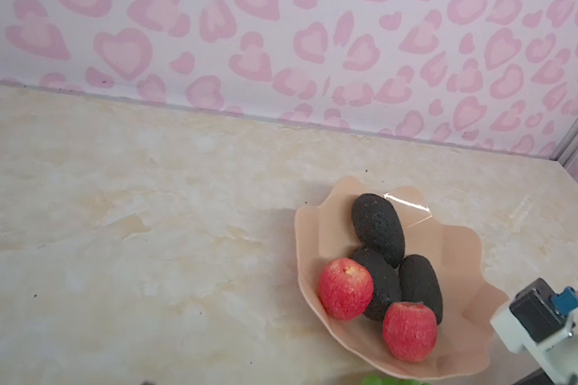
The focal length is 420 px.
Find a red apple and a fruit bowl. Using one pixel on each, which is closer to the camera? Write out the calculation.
Red apple: pixel (346, 283), depth ≈ 40.4 cm
Fruit bowl: pixel (325, 239), depth ≈ 49.1 cm
Compare the depths: 40.4 < 49.1
Closer to the camera: red apple
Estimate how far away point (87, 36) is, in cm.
57.0
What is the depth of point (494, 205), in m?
0.72
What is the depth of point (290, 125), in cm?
70.3
